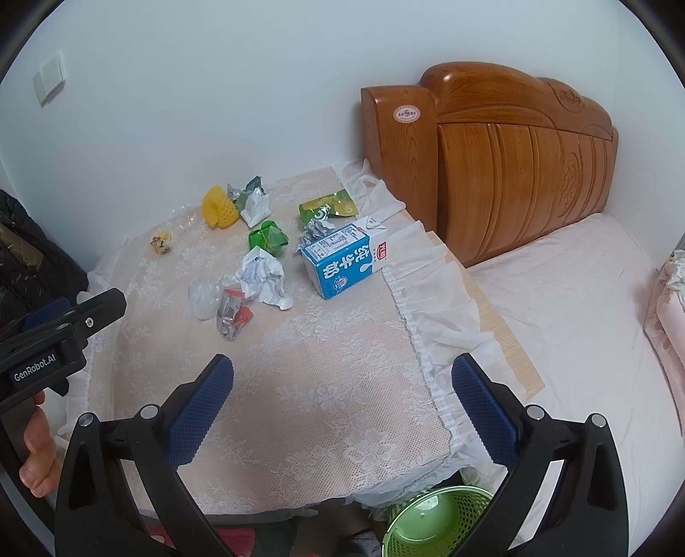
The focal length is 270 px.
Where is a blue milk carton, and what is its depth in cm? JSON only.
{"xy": [342, 266], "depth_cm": 31.8}
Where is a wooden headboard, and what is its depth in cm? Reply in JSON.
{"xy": [513, 163], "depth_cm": 52.5}
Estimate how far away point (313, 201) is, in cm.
44.1
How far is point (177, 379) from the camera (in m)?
0.282
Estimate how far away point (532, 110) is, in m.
0.462
